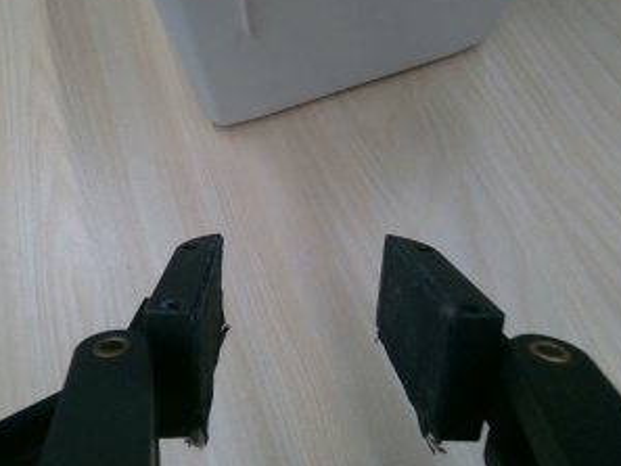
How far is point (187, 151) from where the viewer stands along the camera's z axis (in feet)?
0.757

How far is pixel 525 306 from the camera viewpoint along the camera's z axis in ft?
0.683

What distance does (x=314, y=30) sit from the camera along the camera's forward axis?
19.0 centimetres

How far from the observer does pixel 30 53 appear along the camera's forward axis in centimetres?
25.2

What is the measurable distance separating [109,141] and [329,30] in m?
0.127

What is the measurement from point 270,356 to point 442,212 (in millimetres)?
104

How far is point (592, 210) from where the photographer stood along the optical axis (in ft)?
0.737

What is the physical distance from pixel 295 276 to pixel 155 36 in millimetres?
164

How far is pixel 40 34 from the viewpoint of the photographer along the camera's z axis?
10.10 inches

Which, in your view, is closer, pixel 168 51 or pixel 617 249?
pixel 617 249

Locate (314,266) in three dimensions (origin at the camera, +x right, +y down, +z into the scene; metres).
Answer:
(0.001, 0.015, 0.212)

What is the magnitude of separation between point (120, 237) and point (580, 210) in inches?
8.56

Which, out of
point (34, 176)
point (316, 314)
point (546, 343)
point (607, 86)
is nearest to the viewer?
point (546, 343)

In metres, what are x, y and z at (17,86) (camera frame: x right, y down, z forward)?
(-0.169, -0.085, 0.244)

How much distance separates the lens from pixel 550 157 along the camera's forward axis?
233 mm

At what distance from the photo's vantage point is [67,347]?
0.642 ft

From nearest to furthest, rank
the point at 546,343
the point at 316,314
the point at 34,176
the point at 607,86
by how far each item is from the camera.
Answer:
the point at 546,343 < the point at 316,314 < the point at 34,176 < the point at 607,86

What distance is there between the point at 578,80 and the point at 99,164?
25.1cm

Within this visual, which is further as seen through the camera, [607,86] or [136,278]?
[607,86]

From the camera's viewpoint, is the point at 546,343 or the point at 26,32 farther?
the point at 26,32

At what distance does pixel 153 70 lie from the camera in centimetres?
24.8

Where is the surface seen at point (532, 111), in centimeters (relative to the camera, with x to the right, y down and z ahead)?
(11.0, -6.1, 24.2)

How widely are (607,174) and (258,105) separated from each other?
0.168m
